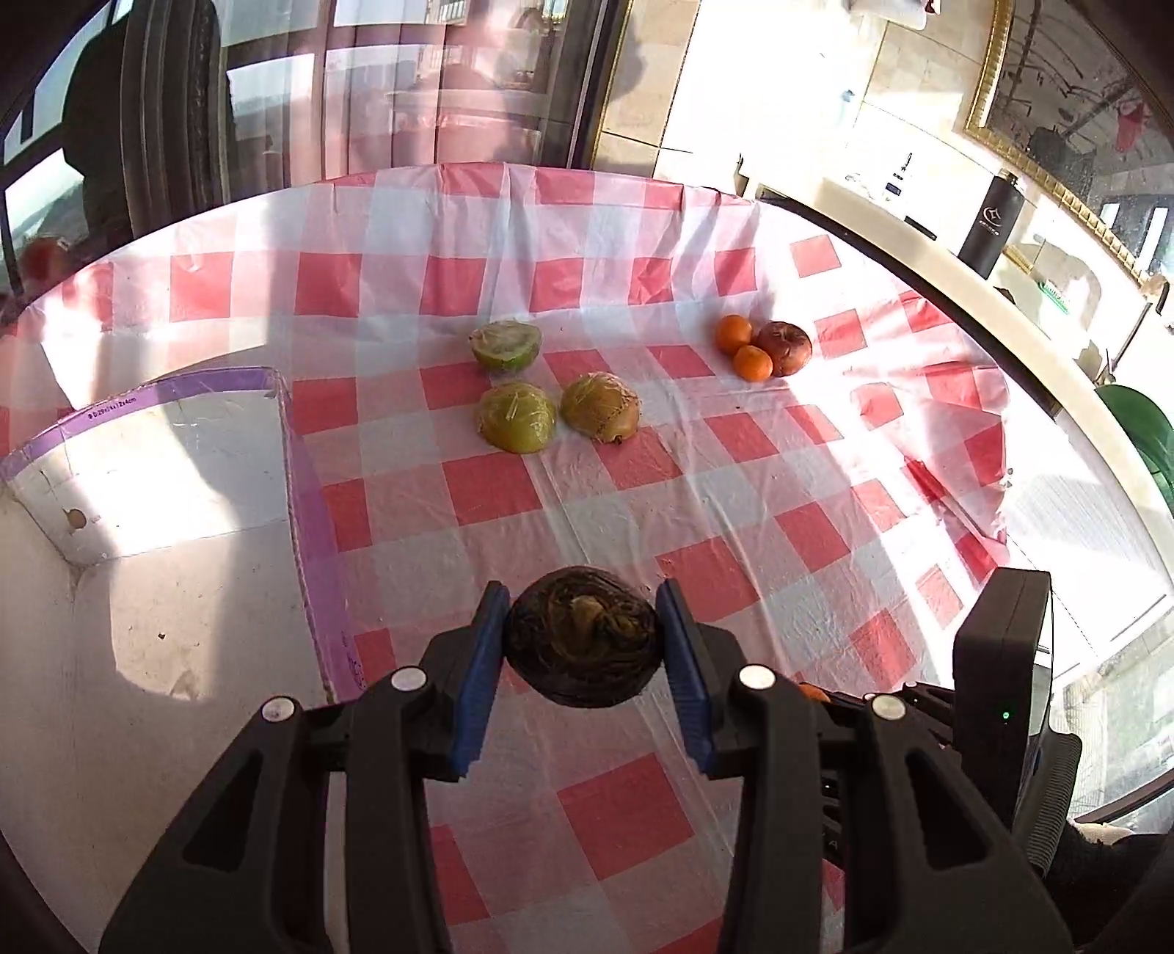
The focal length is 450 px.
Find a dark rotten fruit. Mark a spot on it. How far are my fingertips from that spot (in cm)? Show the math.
Where the fingertips would meet: at (584, 601), depth ≈ 13.1 cm
Dark rotten fruit: at (582, 637), depth ≈ 10.3 cm
Ahead = object depth − fingertip depth = 10.3 − 13.1 = -2.8 cm
Right of the fingertips ≈ 0.0 cm
Down from the fingertips ≈ 0.2 cm
Distance = √(ahead² + right² + down²) = √((-2.8)² + 0.0² + 0.2²) = 2.8 cm
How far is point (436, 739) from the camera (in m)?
0.067
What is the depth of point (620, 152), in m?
0.490
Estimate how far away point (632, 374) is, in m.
0.416
